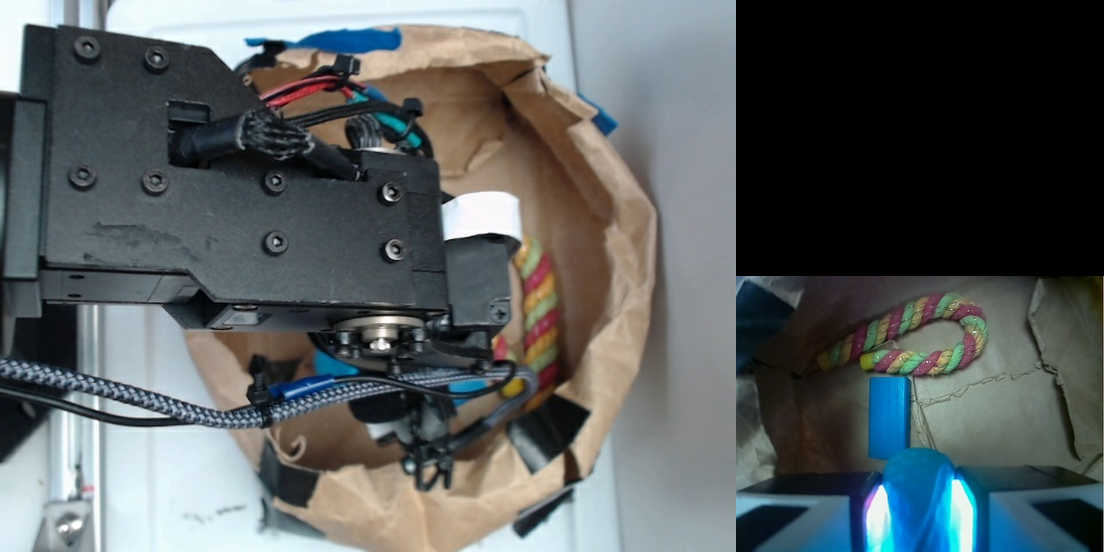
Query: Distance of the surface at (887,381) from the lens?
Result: 142 mm.
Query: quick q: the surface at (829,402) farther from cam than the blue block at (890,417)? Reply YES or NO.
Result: YES.
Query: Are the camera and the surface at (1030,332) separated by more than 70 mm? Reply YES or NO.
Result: YES.
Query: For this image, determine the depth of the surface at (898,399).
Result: 141 mm.
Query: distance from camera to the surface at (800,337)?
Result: 124 mm.
